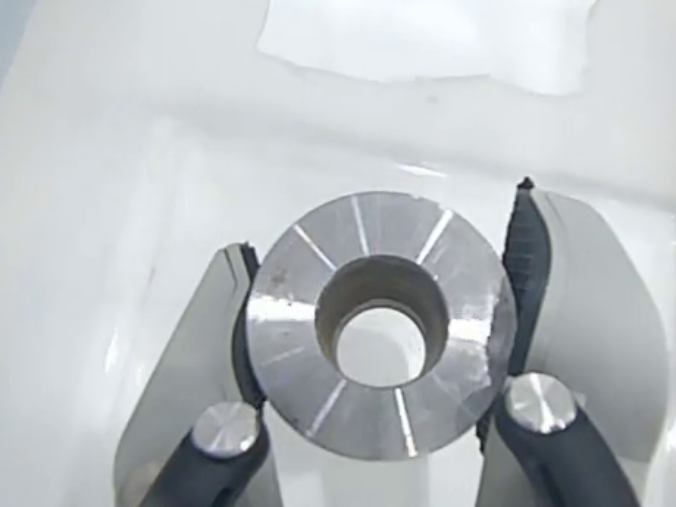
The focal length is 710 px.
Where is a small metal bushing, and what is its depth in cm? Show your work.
Pixel: (363, 253)
Edge pixels: (352, 456), (404, 195)
Size in pixels = sqrt((404 - 352)^2 + (456 - 195)^2) = 266 px
Real size: about 4.2 cm
Distance from the camera = focal length * real size / size in pixels = 710 * 4.2 / 266 = 11.2 cm
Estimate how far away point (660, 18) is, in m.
0.146
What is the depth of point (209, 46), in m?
0.183
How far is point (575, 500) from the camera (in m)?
0.078
